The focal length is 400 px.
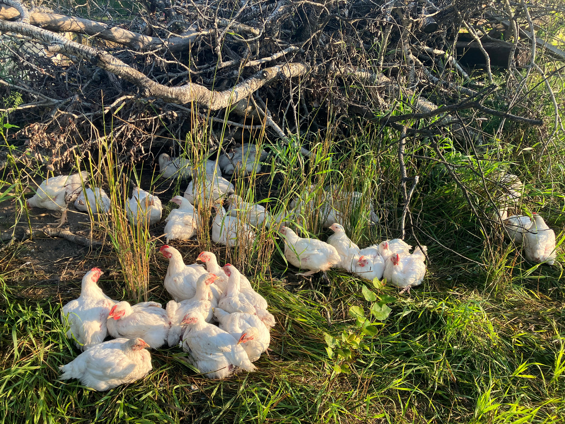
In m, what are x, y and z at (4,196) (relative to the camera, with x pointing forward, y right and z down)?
(2.73, -1.92, -0.10)

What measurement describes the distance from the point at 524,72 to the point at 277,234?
3.72 meters

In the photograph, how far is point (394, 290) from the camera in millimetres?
3211

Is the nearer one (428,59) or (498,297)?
(498,297)

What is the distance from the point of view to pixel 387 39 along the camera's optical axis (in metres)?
4.34

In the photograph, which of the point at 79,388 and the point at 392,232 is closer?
the point at 79,388

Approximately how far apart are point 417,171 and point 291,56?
75.8 inches

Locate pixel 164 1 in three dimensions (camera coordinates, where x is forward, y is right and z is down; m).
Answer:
(4.55, -1.36, -2.42)

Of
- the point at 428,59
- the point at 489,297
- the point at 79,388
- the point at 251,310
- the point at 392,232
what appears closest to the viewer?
the point at 79,388

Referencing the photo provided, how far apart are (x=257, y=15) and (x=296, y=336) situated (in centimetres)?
350

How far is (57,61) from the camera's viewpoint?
4629mm

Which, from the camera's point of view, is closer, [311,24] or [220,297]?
[220,297]

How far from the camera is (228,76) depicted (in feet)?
14.2

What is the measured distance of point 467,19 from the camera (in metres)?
4.79

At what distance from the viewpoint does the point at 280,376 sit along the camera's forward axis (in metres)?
2.37

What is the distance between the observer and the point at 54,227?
335 centimetres

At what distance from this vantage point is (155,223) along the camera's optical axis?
3.61 meters

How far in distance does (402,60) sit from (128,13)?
501 centimetres

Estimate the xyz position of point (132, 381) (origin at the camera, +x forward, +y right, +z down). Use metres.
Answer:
(2.23, -0.84, 0.96)

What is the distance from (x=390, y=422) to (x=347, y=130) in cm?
328

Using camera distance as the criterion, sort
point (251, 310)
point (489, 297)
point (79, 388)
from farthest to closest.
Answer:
point (489, 297), point (251, 310), point (79, 388)

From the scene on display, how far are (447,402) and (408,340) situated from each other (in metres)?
0.44

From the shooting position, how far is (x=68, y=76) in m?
4.38
